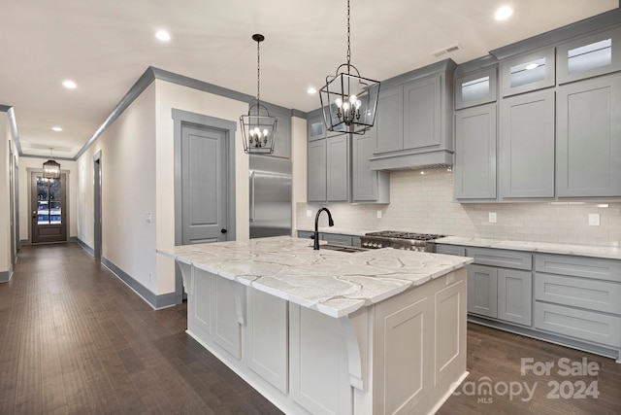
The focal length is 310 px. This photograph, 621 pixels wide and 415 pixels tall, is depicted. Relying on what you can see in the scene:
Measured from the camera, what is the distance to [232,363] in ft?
7.95

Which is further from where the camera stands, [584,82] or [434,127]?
[434,127]

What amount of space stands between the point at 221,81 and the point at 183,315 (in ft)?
9.63

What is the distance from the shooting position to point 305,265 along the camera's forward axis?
188 cm

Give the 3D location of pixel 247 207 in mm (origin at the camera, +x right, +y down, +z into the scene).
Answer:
(-932, 0, 4676)

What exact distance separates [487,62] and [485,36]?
1.55 feet

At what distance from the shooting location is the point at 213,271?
5.98 feet

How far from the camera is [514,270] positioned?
9.87 feet

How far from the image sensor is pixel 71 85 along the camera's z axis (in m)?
4.18

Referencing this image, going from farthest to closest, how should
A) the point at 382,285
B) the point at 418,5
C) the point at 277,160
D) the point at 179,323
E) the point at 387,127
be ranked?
the point at 277,160 → the point at 387,127 → the point at 179,323 → the point at 418,5 → the point at 382,285

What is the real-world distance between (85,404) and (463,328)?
8.41 feet

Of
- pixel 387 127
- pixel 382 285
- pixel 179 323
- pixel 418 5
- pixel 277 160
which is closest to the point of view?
pixel 382 285

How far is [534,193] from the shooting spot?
3094mm

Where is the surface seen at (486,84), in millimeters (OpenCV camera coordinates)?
(1932, -1352, 3445)

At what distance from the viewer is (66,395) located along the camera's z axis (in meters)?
2.12

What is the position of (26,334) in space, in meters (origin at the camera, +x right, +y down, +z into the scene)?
(-2.79, 1.25, 3.09)

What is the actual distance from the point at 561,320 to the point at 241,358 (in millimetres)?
2767

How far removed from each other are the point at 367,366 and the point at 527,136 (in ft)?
9.60

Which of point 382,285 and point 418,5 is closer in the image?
point 382,285

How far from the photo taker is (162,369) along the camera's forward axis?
2.43m

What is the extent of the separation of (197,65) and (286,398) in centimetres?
349

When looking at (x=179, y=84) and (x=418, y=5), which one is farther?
(x=179, y=84)

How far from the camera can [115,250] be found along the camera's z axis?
5492mm
